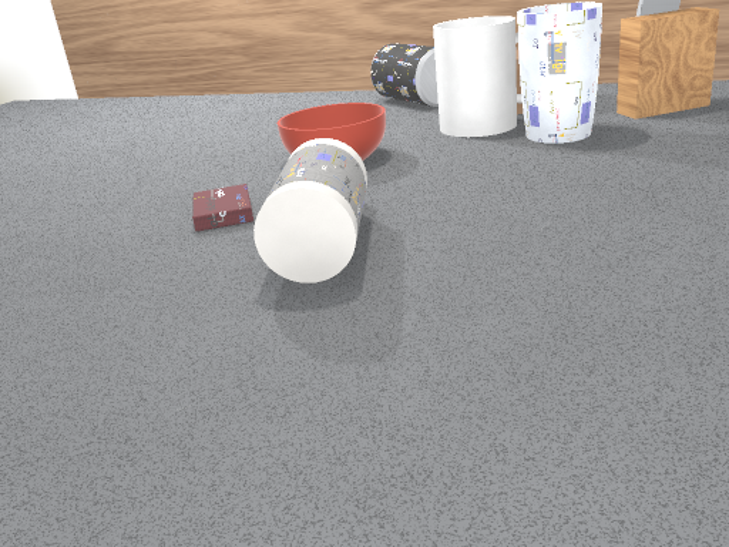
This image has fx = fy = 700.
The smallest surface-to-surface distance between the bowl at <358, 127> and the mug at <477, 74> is 0.075m.
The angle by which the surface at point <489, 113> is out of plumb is 0 deg.
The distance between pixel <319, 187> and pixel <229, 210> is 0.162m.
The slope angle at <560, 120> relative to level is 84 deg.
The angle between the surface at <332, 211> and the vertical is 0 deg.
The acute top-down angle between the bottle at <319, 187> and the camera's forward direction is 7 deg.
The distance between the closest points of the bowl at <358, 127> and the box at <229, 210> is 0.072m.
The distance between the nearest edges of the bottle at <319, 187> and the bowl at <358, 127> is 0.065m.
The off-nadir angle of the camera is 65 deg.
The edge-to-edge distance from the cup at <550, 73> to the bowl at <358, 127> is 0.141m.
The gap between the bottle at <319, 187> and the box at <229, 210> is 0.037m.
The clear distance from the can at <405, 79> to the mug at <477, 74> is 0.074m.
